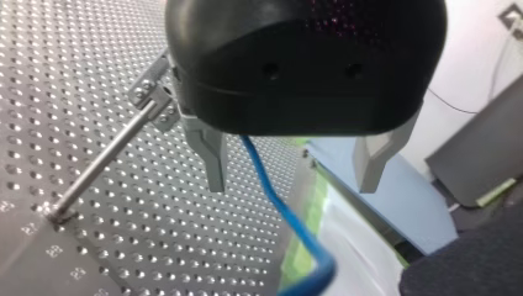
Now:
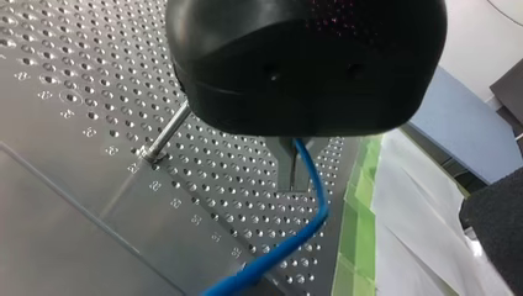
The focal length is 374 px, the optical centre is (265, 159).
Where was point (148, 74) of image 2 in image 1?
[71, 121]
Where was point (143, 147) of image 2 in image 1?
[47, 203]
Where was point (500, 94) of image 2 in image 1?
[434, 167]
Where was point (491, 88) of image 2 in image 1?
[426, 161]
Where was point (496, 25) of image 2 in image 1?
[429, 104]
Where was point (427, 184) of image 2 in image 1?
[367, 253]
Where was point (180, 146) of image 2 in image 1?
[95, 204]
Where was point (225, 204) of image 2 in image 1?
[140, 275]
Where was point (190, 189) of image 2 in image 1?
[99, 256]
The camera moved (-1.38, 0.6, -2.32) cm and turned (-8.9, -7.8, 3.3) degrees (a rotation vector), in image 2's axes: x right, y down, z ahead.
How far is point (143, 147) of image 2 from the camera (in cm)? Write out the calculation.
In image 1: (47, 203)
Lens distortion: small
Without the rotation = (47, 203) rotated by (8.9, 7.8, -3.3) degrees = (113, 154)
Parallax in x = 113 − 143 = -30 px
Pixels from centre = 113 − 265 = -152 px
Depth = (focal length × move right − pixels from centre × move ahead) / parallax = (374 × (-1.38) − (-152) × (-2.32)) / (-30) = (-516.12 − 352.64) / (-30) = -868.76 / (-30) = 29.0 cm
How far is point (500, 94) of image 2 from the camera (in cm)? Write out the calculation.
In image 1: (434, 167)
Lens distortion: small
Without the rotation = (434, 167) rotated by (8.9, 7.8, -3.3) degrees = (501, 95)
Parallax in x = 501 − 500 = 1 px, too small to triangulate
Depth by eye ≈ 133.6 cm
